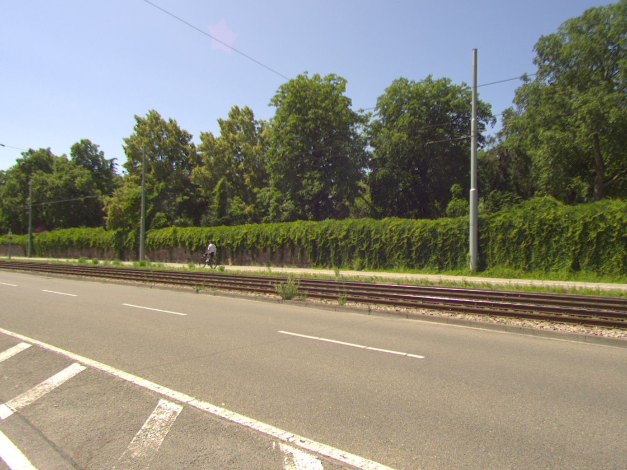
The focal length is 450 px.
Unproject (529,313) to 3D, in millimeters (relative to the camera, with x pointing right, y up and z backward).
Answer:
(4855, -1717, -9992)

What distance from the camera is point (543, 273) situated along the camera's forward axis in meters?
18.9

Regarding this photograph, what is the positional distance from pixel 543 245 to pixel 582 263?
5.43ft

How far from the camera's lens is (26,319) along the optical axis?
31.0ft

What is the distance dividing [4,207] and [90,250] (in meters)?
41.1

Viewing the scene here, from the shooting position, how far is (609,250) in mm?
17478

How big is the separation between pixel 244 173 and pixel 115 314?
36467 millimetres

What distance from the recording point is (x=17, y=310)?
11027 mm

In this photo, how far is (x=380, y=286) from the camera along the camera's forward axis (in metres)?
17.5

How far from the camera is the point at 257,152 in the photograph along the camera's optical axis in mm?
43567

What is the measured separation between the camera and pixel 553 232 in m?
18.9

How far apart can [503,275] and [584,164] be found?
40.7 feet

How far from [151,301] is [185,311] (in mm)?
2612

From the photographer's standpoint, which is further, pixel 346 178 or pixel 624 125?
pixel 346 178

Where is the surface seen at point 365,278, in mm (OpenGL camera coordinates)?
(2316, -1877, -20013)

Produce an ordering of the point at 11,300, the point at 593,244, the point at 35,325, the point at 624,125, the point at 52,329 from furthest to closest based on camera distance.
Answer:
the point at 624,125 > the point at 593,244 > the point at 11,300 > the point at 35,325 > the point at 52,329

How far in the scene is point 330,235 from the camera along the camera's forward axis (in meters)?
27.1

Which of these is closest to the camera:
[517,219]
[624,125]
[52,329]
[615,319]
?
[52,329]

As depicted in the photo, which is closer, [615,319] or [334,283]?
[615,319]

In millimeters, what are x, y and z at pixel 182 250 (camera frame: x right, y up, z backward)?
(-11060, -1257, -38332)

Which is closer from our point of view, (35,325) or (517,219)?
(35,325)

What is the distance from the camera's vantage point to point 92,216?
72.8 meters

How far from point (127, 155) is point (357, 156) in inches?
1046
